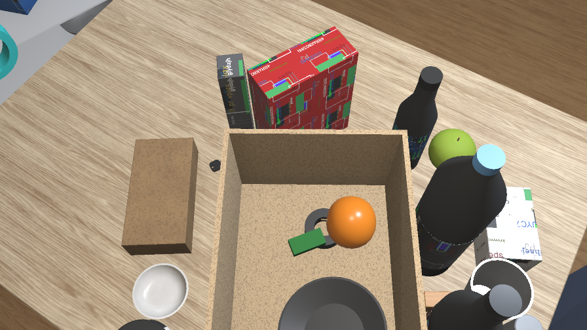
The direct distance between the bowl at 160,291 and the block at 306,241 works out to 240 mm.
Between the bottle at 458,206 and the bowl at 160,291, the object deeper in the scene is the bowl.
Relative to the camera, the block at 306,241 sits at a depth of 767 mm.
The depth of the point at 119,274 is 788 mm.
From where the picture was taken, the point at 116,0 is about 1066 mm away.
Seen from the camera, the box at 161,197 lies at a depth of 794 mm.
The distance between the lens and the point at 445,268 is 755 mm.
